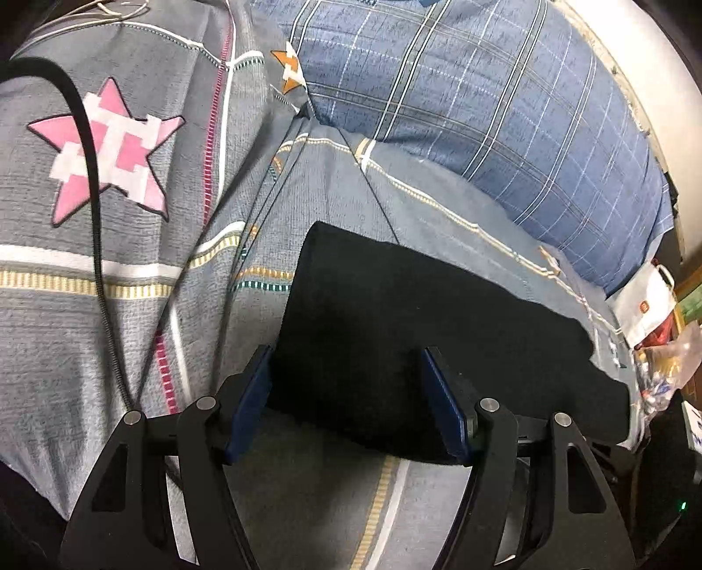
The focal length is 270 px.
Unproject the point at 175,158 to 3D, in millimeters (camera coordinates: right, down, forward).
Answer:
(-101, -76, 122)

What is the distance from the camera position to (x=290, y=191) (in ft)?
0.68

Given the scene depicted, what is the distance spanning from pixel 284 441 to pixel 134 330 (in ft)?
0.29

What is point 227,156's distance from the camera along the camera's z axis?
0.16 m

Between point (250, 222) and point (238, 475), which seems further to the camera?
point (250, 222)

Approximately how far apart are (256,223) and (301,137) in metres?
0.15

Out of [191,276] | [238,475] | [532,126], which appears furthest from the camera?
[532,126]

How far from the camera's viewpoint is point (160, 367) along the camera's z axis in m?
0.10

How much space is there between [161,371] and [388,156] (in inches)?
13.08

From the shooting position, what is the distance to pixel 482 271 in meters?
0.25

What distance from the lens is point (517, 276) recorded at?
11.00 inches

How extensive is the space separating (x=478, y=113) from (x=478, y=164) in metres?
0.08

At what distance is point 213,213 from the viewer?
15.2 centimetres

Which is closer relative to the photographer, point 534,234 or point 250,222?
point 250,222

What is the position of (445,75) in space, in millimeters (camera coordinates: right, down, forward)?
(136, -294, 270)

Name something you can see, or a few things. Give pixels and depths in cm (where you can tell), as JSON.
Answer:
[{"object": "grey patterned bedsheet", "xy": [131, 245], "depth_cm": 9.8}, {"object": "blue plaid pillow", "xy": [504, 109], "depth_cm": 29.2}, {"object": "black fabric pants", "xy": [420, 333]}]

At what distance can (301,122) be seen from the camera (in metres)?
0.29

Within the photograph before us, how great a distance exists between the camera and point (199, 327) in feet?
0.40
